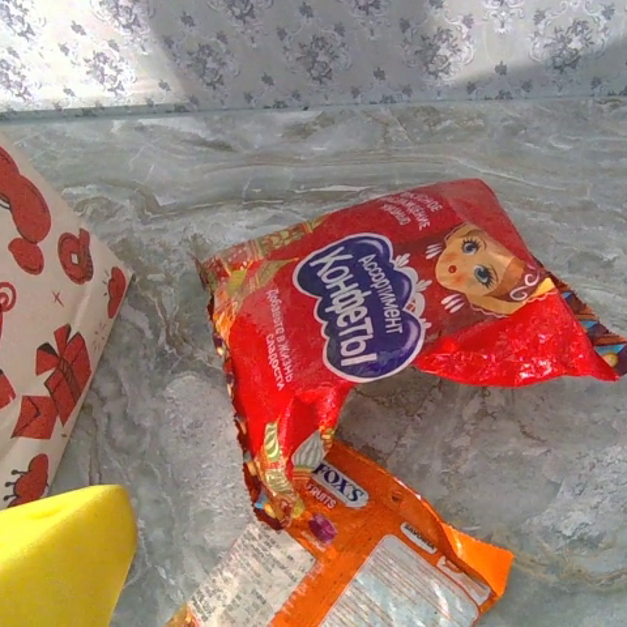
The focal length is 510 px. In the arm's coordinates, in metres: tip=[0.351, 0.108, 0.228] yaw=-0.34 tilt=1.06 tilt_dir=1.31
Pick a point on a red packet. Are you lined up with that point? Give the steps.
Red packet: pixel (392, 301)
Spot straight below the gripper: (441, 606)
Offset right in the image ≈ -0.011 m
Offset up in the image ≈ 0.132 m
Image right, in the arm's axes = (cos(yaw), sin(yaw)) = (cos(-0.34), sin(-0.34)) = (0.943, -0.333)
Image up, in the arm's axes = (-sin(yaw), cos(yaw)) = (0.333, 0.943)
Move = offset right × image right + offset up × image up = -0.011 × (0.943, -0.333) + 0.132 × (0.333, 0.943) = (0.034, 0.128) m
Target = tip + move = (0.351, 0.108) + (0.034, 0.128) = (0.385, 0.236) m
Distance to move = √(0.034² + 0.128²) = 0.132 m
Lined up (within 0.02 m)? 0.132 ≥ 0.02, so no
